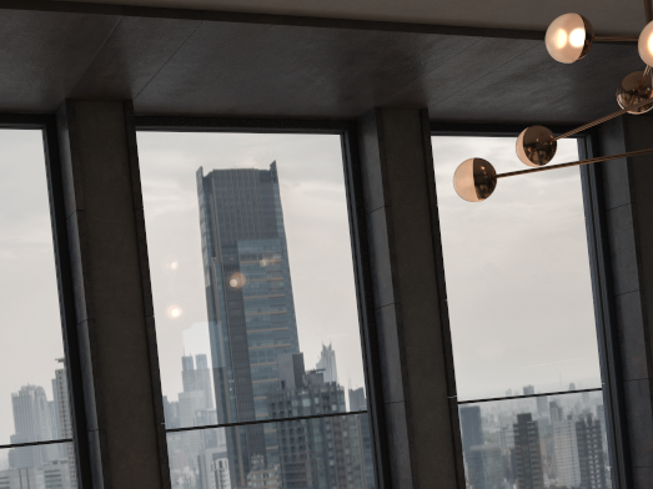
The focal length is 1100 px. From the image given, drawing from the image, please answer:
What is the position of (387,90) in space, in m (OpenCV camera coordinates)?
(0.35, -0.88, 6.67)

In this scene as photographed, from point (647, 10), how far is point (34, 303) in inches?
136

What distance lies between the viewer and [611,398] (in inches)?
305

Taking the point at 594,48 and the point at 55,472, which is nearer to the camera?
the point at 55,472

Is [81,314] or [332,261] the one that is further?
[332,261]

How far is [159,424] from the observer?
598 centimetres

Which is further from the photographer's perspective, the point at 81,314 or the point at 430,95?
the point at 430,95

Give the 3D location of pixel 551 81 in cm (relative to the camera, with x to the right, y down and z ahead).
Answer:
(133, -95, 689)

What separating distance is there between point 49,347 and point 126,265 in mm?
638

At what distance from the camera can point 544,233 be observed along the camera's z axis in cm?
775

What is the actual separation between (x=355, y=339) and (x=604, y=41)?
2.22m

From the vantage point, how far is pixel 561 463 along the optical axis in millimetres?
7476

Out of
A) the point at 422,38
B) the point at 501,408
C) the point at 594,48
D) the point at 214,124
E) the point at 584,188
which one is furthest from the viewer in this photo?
the point at 584,188

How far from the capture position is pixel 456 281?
290 inches

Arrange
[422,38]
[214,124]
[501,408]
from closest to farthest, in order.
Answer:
[422,38] → [214,124] → [501,408]

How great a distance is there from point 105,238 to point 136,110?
83cm

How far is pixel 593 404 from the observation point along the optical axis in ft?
25.2

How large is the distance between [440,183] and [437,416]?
1.58 metres

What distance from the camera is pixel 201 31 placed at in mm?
5402

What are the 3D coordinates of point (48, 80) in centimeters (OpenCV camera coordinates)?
(-143, -83, 580)

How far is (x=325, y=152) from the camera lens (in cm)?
711

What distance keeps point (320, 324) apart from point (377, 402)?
0.61m

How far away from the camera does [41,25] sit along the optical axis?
5087mm
